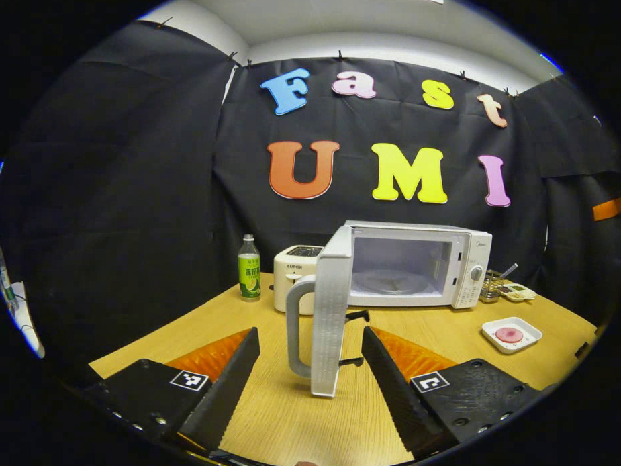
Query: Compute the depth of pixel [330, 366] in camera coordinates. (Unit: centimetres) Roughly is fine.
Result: Depth: 18 centimetres.
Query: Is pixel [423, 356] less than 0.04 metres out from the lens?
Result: No
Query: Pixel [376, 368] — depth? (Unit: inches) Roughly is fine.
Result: About 4 inches from the camera.
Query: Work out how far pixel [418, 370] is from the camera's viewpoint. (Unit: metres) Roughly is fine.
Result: 0.07 metres from the camera.
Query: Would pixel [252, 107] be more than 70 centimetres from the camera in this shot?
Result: Yes
